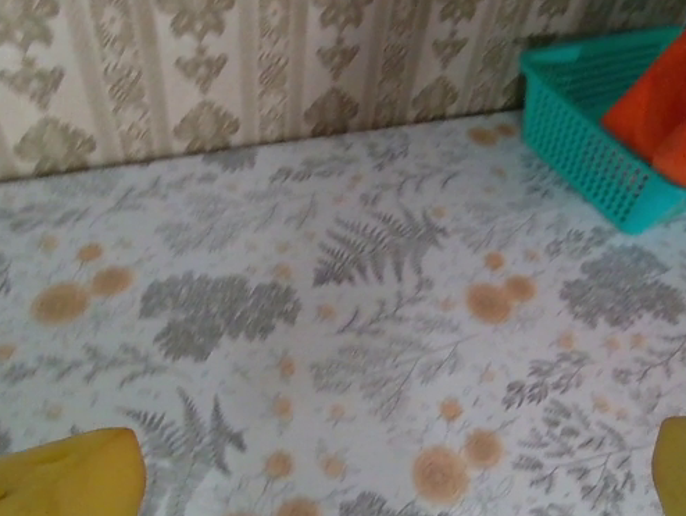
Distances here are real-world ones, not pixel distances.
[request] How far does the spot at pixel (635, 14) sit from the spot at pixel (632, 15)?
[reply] 4 millimetres.
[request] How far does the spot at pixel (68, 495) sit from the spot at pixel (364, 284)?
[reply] 424 millimetres.
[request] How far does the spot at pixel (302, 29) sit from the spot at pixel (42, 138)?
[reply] 265 millimetres.
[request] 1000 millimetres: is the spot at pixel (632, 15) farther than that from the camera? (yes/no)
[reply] No.
